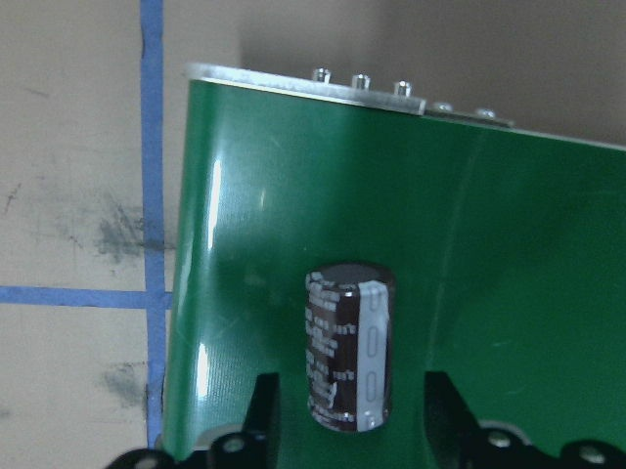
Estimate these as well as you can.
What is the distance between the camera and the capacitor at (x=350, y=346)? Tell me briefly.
Approximately 158 mm.
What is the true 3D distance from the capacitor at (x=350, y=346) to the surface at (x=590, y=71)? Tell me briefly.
roughly 182 mm
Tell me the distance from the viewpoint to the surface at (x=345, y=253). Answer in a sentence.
The depth is 168 mm.
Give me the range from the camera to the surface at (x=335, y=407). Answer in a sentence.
I'd estimate 165 mm.
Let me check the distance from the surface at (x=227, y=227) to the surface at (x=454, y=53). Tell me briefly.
Around 139 mm, point to point.
